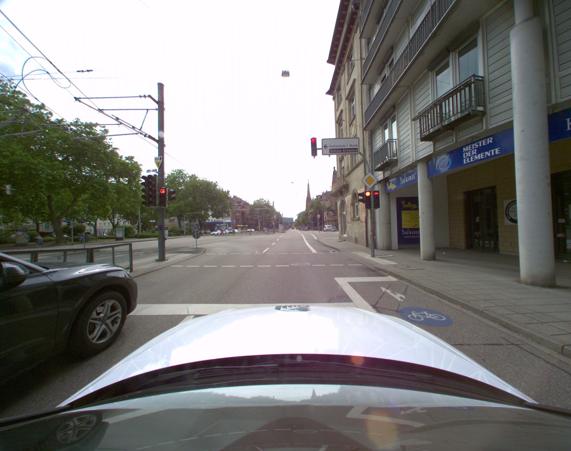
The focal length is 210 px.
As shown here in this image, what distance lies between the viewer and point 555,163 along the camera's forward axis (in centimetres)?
717

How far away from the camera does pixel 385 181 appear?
474 inches

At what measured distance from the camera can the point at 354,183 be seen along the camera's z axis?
15.9 meters

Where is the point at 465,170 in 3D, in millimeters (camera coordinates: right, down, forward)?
(8971, -2730, 10902)

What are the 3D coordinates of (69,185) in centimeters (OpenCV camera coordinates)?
(-3222, -552, 3126)

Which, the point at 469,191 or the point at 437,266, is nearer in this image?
the point at 437,266

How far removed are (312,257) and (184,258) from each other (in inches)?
242

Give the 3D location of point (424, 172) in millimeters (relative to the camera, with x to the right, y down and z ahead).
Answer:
(5319, -2001, 8400)

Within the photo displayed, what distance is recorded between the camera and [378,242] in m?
12.4

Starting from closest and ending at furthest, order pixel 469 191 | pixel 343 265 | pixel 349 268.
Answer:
pixel 349 268 → pixel 343 265 → pixel 469 191

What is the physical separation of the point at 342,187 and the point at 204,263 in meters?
12.9

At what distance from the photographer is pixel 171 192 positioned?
31.7 feet

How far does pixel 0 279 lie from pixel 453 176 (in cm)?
1538

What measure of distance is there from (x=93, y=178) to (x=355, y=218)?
3319 cm

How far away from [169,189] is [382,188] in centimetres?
1096

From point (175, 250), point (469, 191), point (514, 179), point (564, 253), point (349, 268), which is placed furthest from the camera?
point (175, 250)

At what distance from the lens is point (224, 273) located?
6978mm

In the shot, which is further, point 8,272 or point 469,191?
point 469,191

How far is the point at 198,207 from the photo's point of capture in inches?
2655

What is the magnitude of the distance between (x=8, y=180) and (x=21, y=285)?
3540cm

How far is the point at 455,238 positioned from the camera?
11736 millimetres

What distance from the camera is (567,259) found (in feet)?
23.8

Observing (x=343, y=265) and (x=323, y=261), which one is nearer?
(x=343, y=265)
